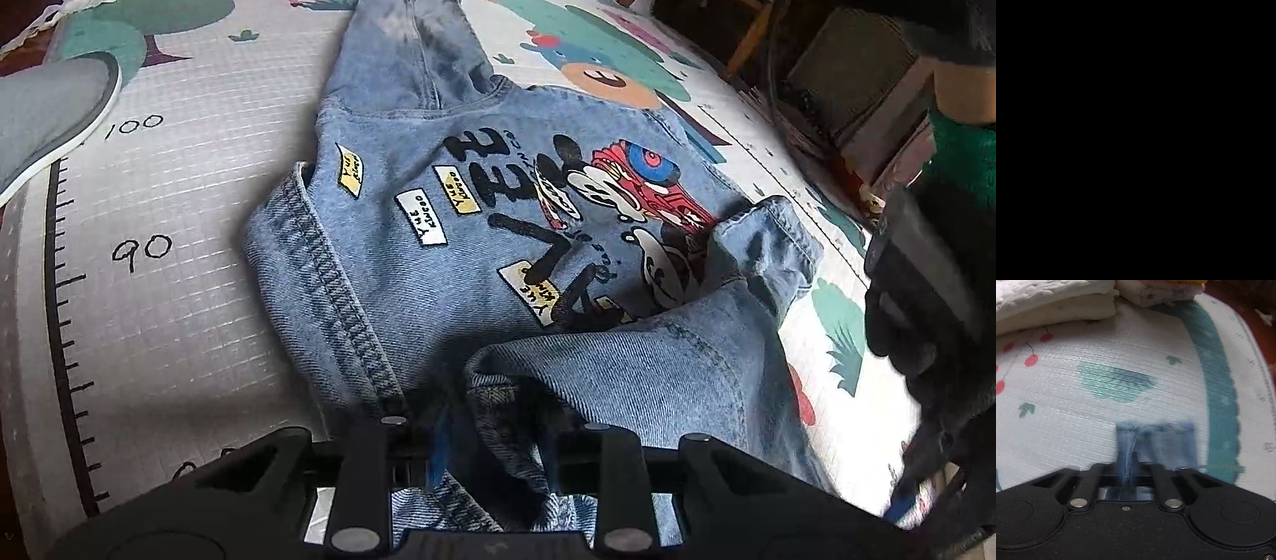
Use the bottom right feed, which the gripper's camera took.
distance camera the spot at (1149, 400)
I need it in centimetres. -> around 23.2 centimetres
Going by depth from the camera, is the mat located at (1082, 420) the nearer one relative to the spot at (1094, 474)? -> no
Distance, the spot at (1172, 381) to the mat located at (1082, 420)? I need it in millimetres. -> around 153 millimetres
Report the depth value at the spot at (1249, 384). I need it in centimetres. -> around 28.2 centimetres
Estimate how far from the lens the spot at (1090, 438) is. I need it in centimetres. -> around 19.9 centimetres
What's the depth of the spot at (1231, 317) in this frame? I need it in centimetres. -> around 38.7 centimetres
